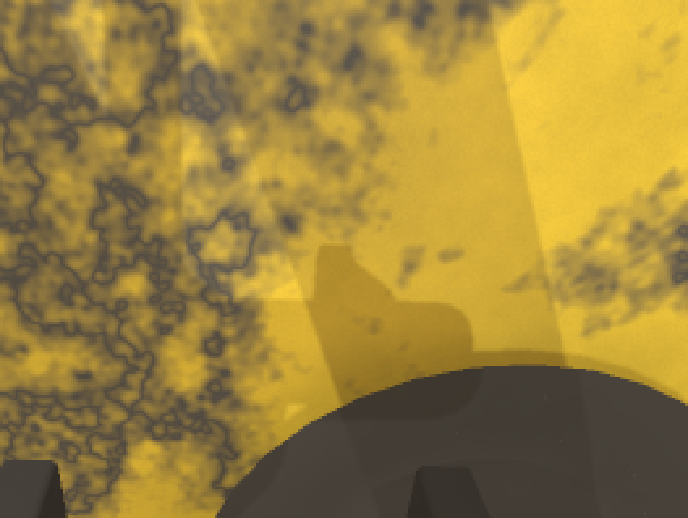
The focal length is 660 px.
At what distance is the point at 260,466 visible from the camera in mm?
255

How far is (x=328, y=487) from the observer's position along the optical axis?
0.269 meters

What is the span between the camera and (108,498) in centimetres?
27.0

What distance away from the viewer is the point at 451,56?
0.217m

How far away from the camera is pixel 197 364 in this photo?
24.9 cm

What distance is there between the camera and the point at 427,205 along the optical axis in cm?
23.6

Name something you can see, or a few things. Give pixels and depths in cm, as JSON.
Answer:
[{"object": "plate", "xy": [566, 500], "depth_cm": 29.5}]

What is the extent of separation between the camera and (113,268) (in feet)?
0.750
